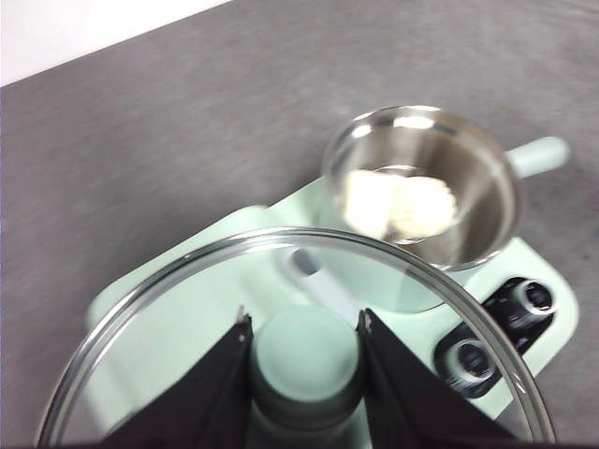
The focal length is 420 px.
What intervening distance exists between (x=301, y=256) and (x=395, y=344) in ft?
0.712

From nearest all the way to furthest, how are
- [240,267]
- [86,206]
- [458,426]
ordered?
[458,426] → [240,267] → [86,206]

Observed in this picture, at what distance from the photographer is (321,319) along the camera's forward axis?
0.348ft

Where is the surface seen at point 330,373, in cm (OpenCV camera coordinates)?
(0.5, 3.3, 9.6)

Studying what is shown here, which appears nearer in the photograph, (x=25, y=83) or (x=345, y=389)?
(x=345, y=389)

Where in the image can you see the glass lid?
(188,318)

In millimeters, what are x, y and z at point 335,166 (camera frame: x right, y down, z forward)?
(24, -48, 349)

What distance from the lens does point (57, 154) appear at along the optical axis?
1.608 ft

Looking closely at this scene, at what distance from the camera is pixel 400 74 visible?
0.608 m

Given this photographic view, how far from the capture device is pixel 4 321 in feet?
1.276

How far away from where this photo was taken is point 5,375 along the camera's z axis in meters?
0.365

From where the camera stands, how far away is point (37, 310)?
39.7cm

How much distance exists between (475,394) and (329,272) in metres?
0.153

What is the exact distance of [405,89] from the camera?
59.4 centimetres

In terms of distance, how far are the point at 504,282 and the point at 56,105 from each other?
548mm

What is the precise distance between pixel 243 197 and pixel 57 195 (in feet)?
0.652

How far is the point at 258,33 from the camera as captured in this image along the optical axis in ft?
2.071

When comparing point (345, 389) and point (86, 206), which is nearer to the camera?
point (345, 389)
